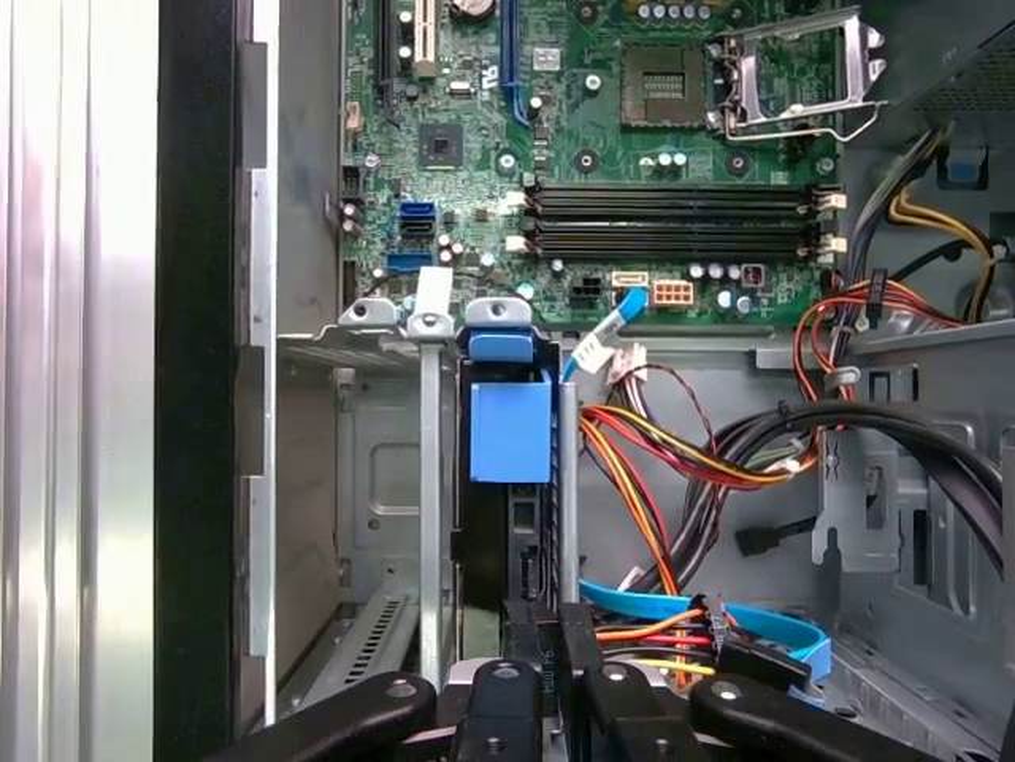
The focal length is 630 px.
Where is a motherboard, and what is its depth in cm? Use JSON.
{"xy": [536, 150], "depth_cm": 30.8}
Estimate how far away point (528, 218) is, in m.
0.287
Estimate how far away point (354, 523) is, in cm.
31.8
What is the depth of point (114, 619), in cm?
32.2
